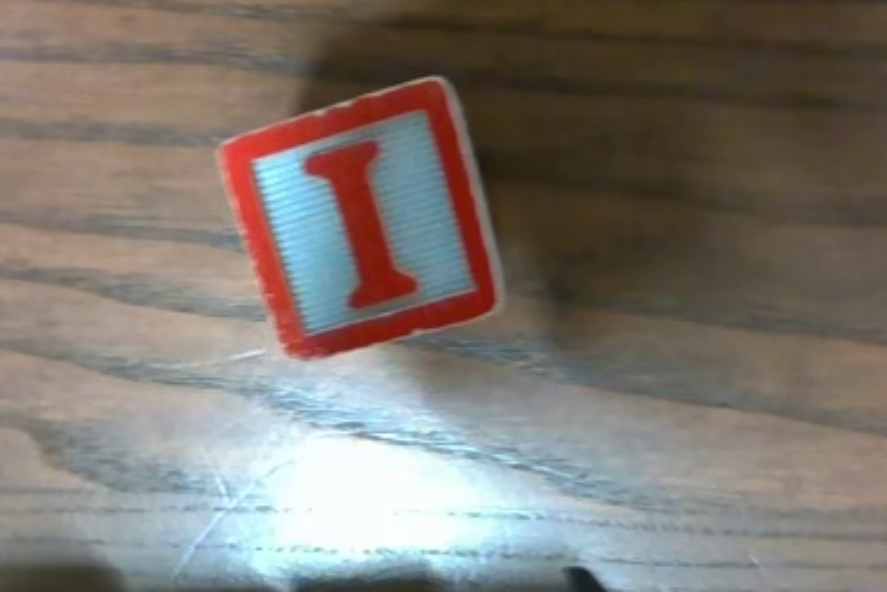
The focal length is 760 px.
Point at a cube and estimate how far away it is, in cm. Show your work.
Location: (352, 180)
Opposite edges: (331, 108), (397, 336)
Size in the image = √((397 − 331)² + (336 − 108)²) = 237 px
True size ≈ 2.9 cm
Depth = focal length × true size ÷ size in the image = 760 × 2.9 ÷ 237 = 9.3 cm
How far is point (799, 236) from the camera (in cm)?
11.9
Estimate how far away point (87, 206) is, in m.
0.125
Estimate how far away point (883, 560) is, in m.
0.132
